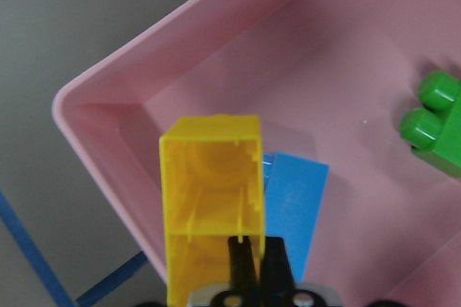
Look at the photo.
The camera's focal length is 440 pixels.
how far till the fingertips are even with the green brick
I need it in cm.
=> 13.1
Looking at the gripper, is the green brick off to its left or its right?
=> right
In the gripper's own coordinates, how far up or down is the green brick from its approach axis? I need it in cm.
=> up 2.3
